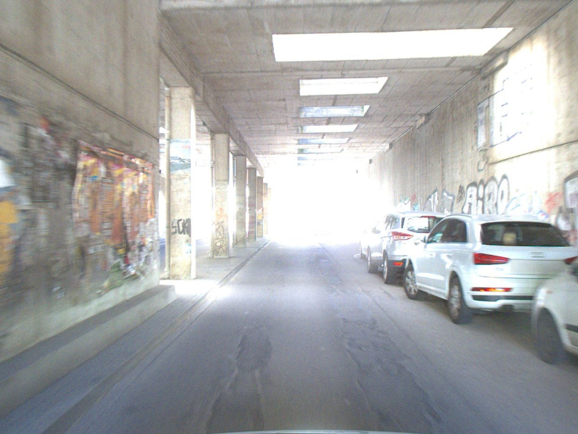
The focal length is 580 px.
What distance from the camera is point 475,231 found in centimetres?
863

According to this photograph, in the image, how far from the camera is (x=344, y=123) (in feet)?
72.8

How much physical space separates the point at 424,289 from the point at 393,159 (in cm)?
1887

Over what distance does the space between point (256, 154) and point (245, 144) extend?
19.2 ft

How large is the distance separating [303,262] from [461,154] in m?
6.49

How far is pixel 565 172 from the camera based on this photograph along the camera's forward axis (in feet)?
34.4

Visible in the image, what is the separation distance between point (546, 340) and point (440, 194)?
1322 cm

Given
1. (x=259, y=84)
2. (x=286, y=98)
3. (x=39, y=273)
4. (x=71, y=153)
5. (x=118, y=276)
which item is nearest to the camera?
(x=39, y=273)

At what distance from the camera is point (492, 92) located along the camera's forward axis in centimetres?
1419

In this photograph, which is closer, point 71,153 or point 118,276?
point 71,153

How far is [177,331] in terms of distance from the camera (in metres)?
7.87

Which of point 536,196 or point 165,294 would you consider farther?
point 536,196

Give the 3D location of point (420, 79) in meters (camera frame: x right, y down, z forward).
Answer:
(3.50, -3.50, 15.53)

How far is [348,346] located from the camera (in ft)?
23.4

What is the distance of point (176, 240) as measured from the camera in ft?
43.3

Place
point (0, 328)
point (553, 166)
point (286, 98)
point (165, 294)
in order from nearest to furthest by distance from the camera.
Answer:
point (0, 328), point (165, 294), point (553, 166), point (286, 98)

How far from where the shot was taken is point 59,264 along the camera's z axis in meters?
5.62

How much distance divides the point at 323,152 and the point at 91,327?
27027mm

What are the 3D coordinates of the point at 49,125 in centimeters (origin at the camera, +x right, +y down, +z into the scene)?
(-222, -81, 540)

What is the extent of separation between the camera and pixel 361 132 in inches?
988

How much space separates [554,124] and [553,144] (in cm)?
35

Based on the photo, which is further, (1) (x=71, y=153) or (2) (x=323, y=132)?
(2) (x=323, y=132)

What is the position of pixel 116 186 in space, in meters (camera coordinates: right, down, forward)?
(-2.18, -0.37, 7.38)
